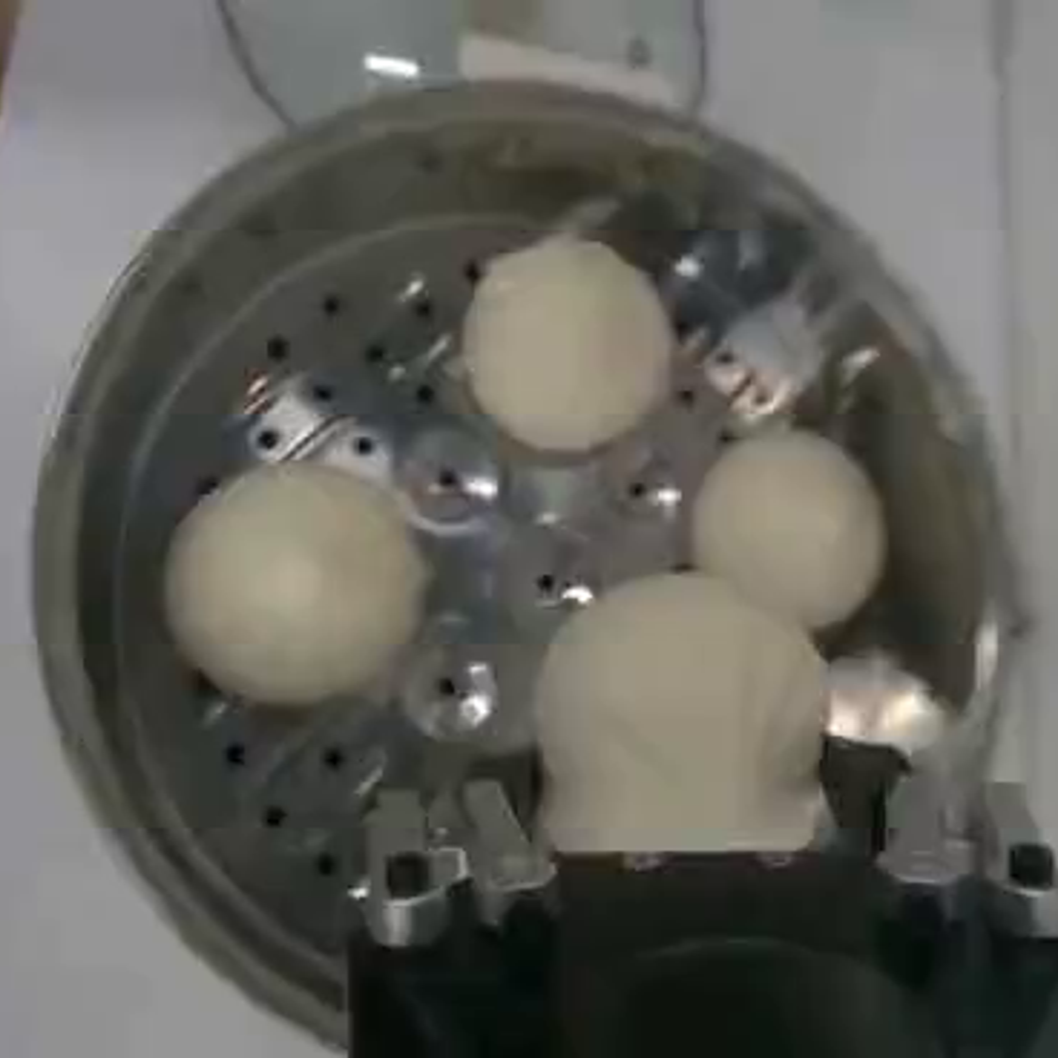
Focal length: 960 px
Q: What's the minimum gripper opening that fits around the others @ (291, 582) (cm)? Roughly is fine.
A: 8 cm
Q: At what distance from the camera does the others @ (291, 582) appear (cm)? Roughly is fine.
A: 27 cm
